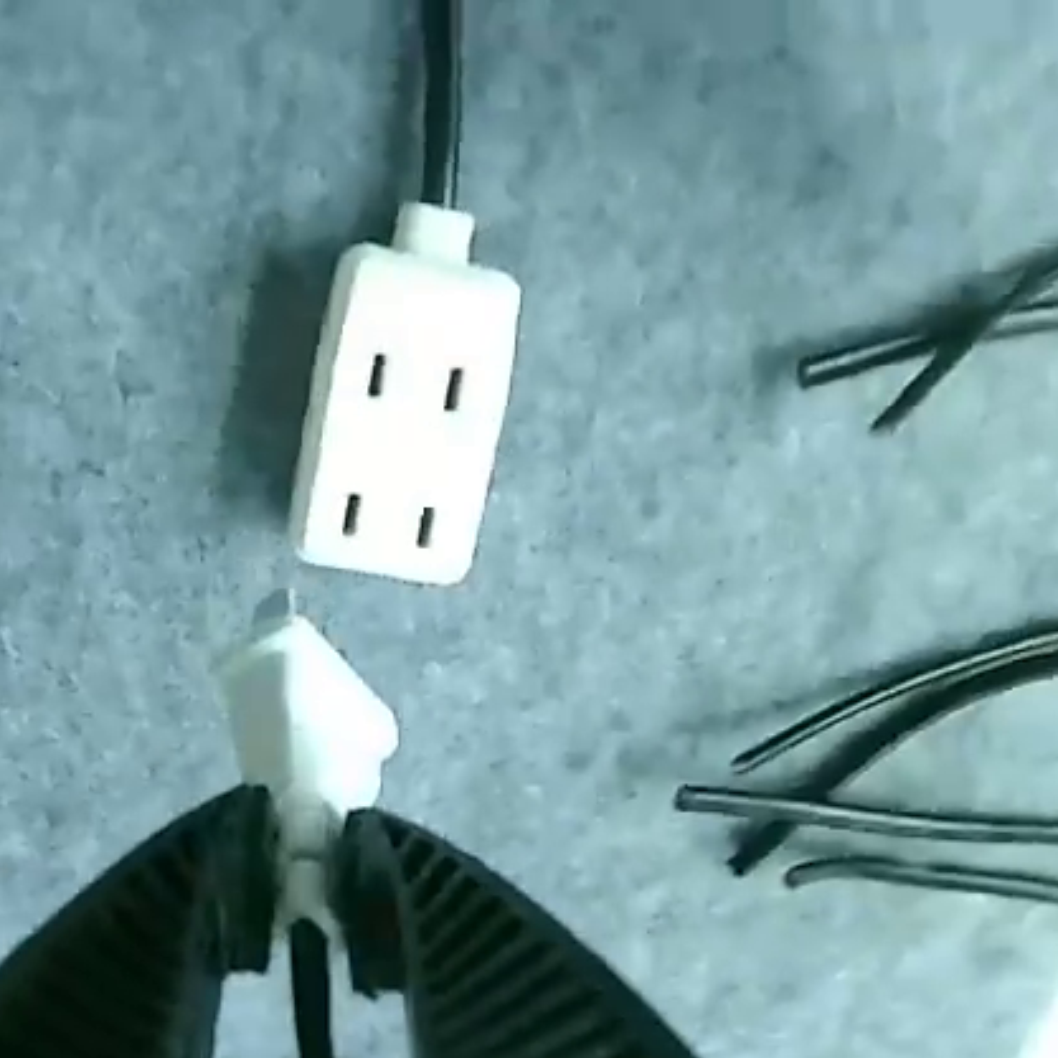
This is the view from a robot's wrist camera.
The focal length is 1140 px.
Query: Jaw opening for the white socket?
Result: 30 mm
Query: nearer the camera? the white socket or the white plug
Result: the white plug
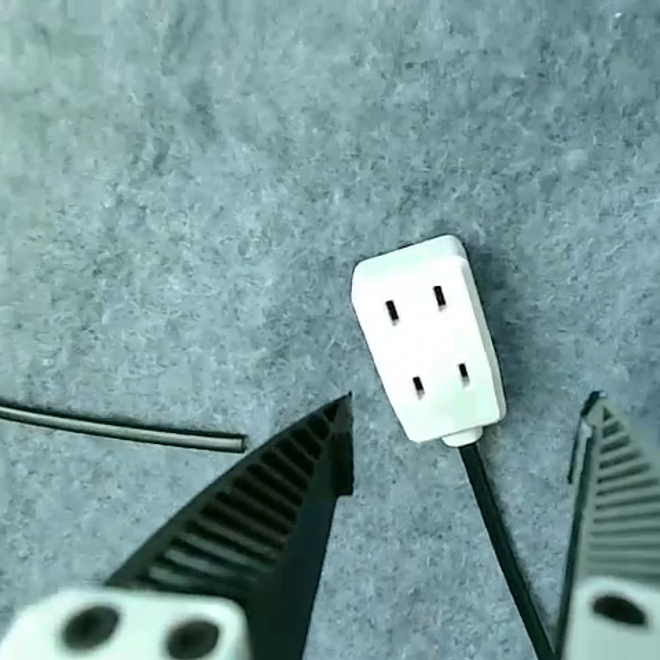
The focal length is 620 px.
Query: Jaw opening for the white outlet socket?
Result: 29 mm
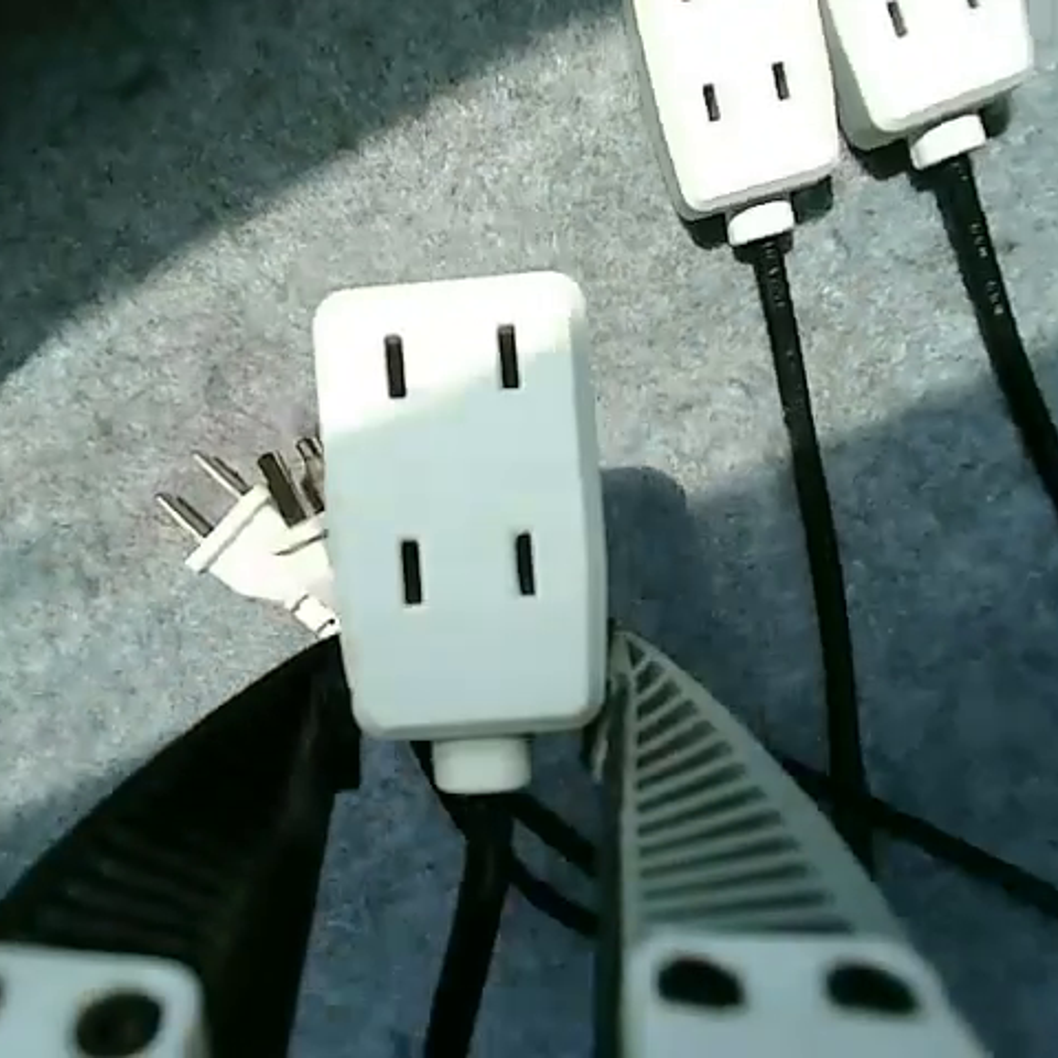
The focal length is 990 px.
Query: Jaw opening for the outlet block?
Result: 32 mm
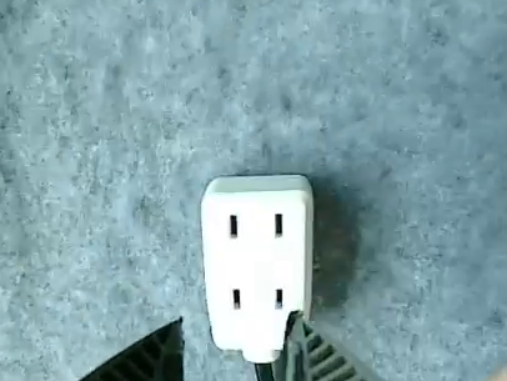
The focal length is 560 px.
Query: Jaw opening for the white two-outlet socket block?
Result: 29 mm
